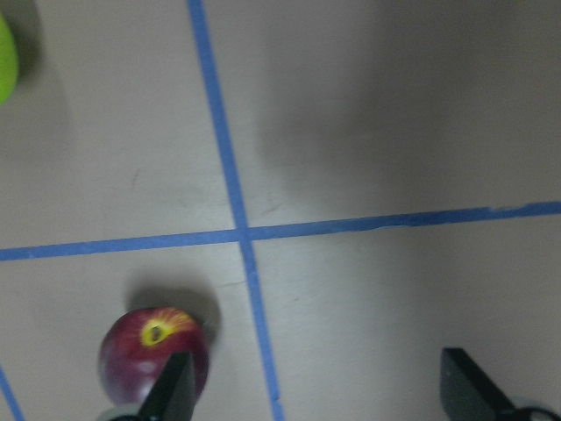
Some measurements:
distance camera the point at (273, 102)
26.5 cm
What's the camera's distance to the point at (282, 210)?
28.9 cm
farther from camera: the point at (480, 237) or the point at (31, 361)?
The point at (31, 361)
